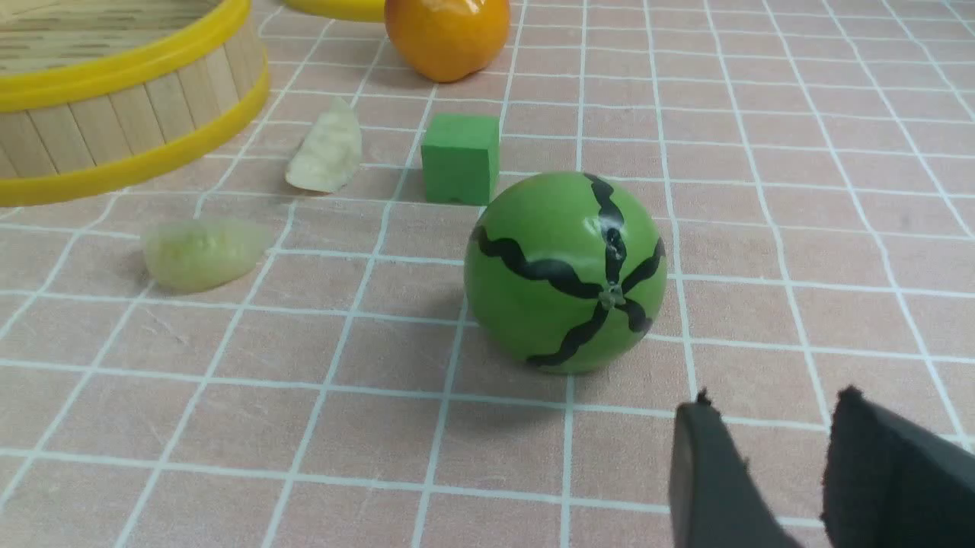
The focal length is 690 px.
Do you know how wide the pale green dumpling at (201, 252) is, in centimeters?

About 3.1 centimeters.

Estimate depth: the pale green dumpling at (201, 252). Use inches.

About 12.2 inches.

